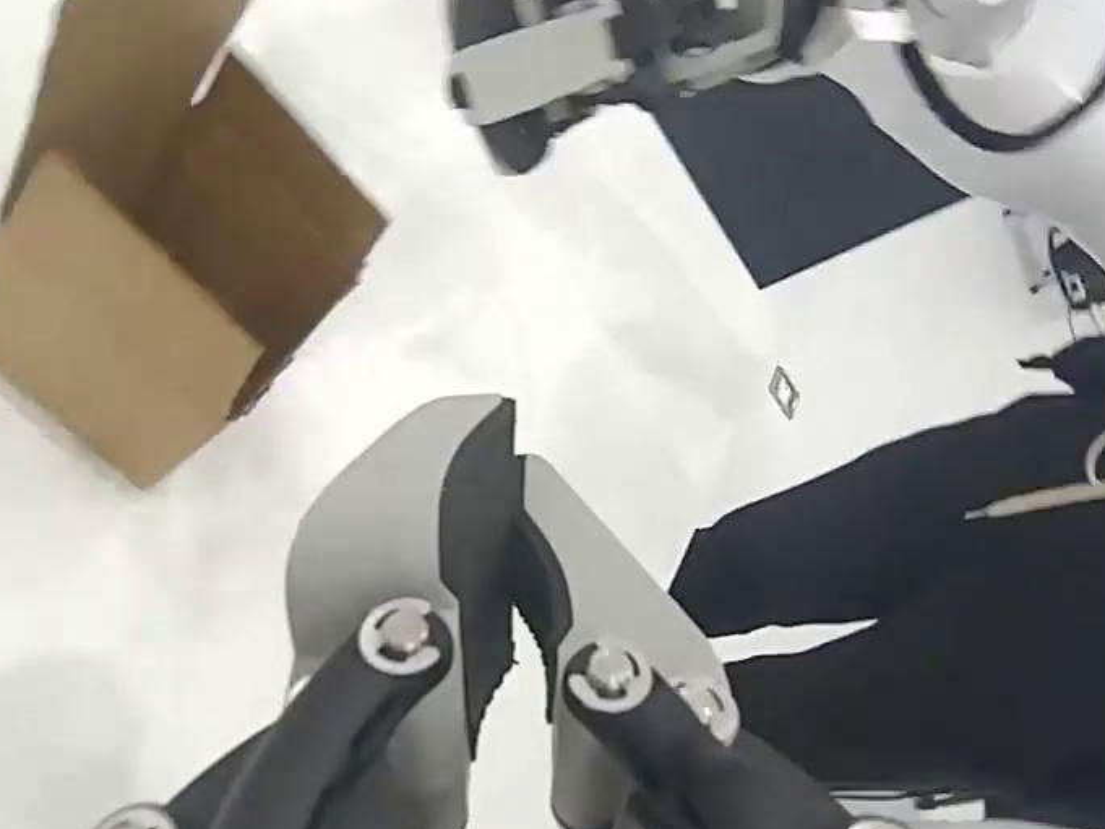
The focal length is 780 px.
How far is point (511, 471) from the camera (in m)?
0.124
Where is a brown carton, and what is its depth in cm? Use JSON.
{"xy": [159, 291], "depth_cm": 20.2}
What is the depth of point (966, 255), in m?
4.015
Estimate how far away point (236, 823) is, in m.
0.068
